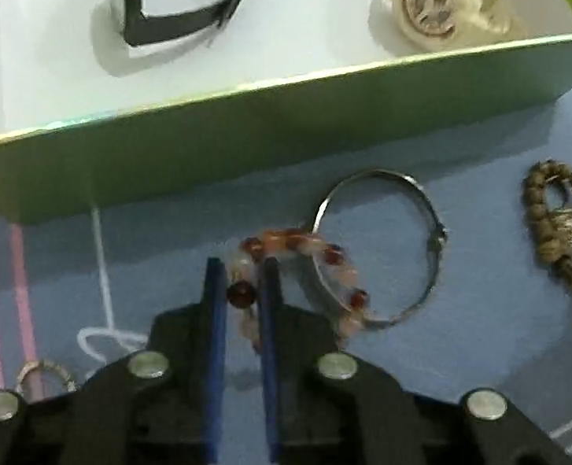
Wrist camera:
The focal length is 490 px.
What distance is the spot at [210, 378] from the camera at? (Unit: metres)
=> 0.084
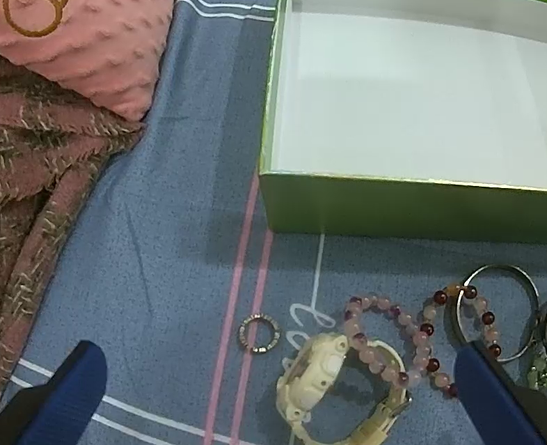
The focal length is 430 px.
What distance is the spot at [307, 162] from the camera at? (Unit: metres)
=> 0.270
